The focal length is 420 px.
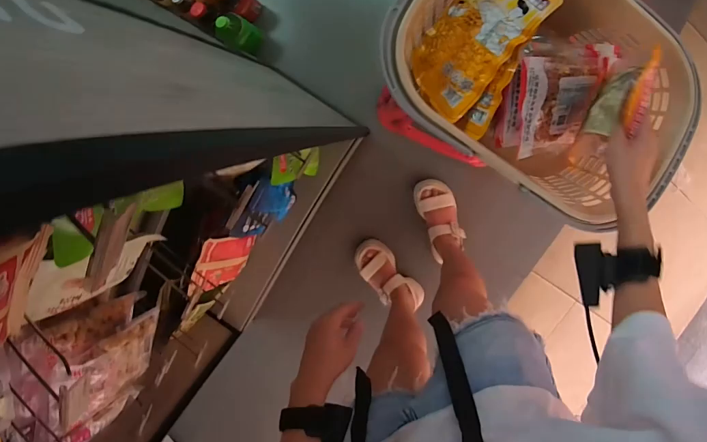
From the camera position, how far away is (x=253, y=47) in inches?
41.91

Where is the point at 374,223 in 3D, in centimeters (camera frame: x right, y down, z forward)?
(5.9, 0.6, 118.9)

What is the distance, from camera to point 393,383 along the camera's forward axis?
2.069 ft

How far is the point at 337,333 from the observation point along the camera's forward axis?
0.49 m

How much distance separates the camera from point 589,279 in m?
0.39

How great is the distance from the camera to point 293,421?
1.348 ft

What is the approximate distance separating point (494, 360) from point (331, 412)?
0.21m

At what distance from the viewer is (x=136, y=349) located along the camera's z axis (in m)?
0.52

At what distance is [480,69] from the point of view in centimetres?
49.8

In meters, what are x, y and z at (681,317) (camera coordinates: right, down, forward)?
(1.472, 0.455, 1.441)

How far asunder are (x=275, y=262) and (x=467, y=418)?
0.78 meters

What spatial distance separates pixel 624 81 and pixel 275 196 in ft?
2.30

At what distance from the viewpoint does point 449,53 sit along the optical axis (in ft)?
1.76

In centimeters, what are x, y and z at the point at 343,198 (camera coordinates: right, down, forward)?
(-2.8, -6.5, 121.9)

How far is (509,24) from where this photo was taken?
0.46 meters
